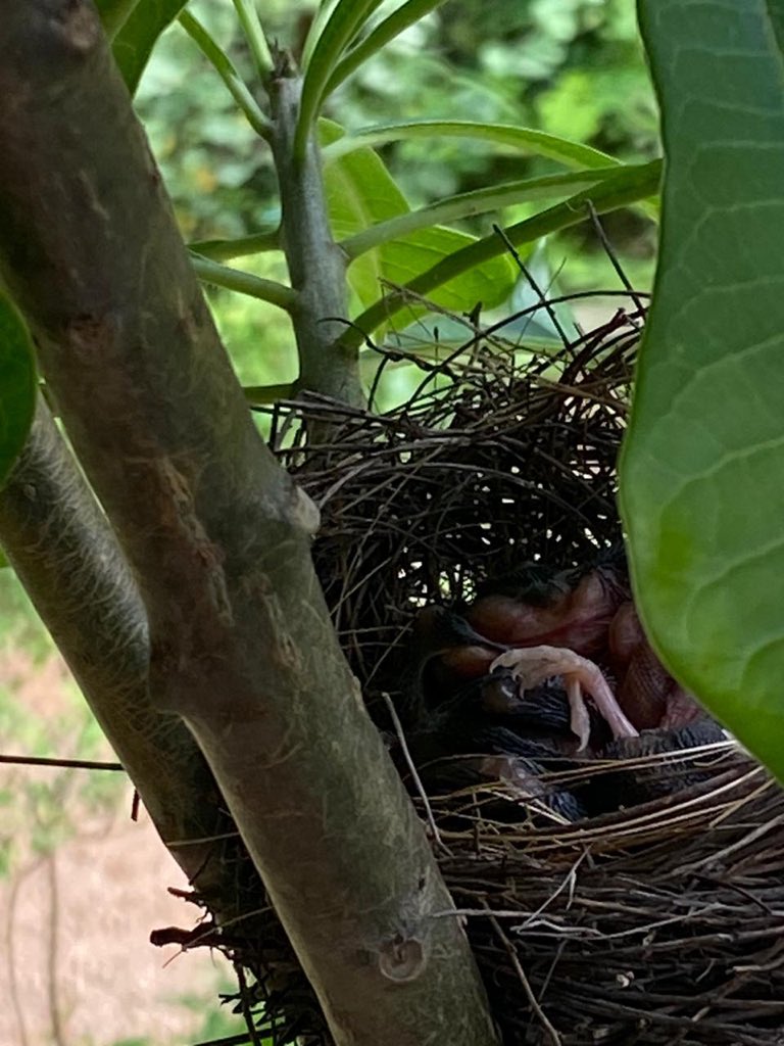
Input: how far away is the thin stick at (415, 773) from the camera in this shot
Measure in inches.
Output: Its depth is about 16.9in.
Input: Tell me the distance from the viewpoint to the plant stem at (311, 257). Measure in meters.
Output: Estimated at 0.459m.
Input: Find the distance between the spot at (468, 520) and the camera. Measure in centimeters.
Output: That's 51.4cm.
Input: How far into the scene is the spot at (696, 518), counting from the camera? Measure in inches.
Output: Its depth is about 10.6in.
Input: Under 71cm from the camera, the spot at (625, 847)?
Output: Yep.
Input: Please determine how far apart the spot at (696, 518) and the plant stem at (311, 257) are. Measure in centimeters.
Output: I get 20.7cm.
